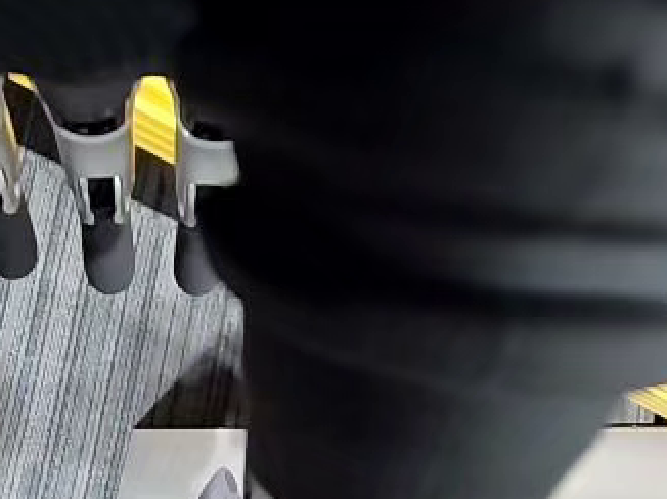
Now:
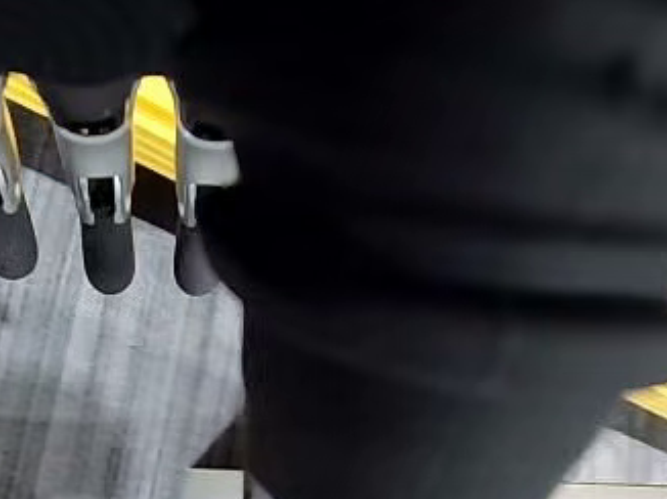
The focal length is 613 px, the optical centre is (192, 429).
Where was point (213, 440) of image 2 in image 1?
[157, 400]
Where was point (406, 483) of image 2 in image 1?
on the gripper
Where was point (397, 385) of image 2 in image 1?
on the gripper
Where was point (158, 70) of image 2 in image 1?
on the gripper
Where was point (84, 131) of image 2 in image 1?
on the gripper
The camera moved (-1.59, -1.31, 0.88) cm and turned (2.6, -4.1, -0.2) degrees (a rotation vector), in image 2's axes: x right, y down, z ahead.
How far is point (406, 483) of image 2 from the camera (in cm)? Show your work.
In image 1: it moves with the camera, so can't triangulate
Estimated depth ≈ 7.0 cm
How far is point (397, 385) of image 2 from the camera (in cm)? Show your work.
In image 1: it moves with the camera, so can't triangulate
Estimated depth ≈ 6.4 cm
